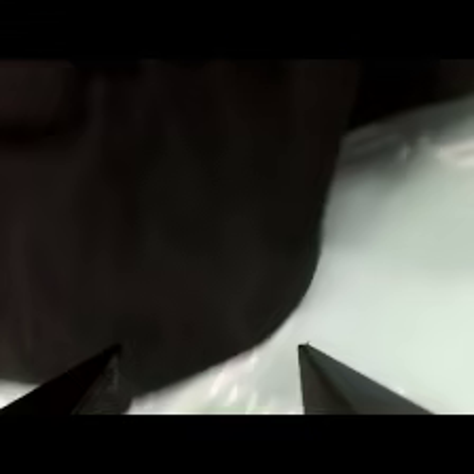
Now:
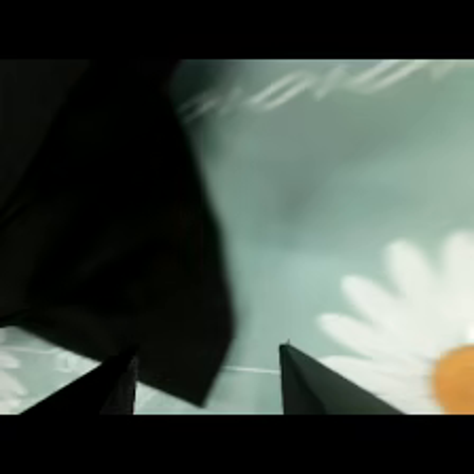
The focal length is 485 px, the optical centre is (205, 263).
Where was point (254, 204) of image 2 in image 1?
out of view
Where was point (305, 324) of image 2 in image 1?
out of view
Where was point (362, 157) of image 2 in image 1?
out of view
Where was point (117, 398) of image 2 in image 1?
on the gripper
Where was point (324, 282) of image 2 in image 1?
out of view
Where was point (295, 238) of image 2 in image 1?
out of view
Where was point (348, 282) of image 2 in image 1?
out of view
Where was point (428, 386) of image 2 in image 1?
out of view
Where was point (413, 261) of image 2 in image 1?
out of view
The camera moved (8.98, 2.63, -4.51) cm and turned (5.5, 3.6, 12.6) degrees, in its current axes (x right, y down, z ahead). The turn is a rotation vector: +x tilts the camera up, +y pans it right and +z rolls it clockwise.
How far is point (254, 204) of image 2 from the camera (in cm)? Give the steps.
In image 1: out of view, so can't triangulate
Estimated depth: about 19.0 cm
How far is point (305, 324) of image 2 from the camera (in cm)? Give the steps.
In image 1: out of view, so can't triangulate
Estimated depth: about 19.9 cm
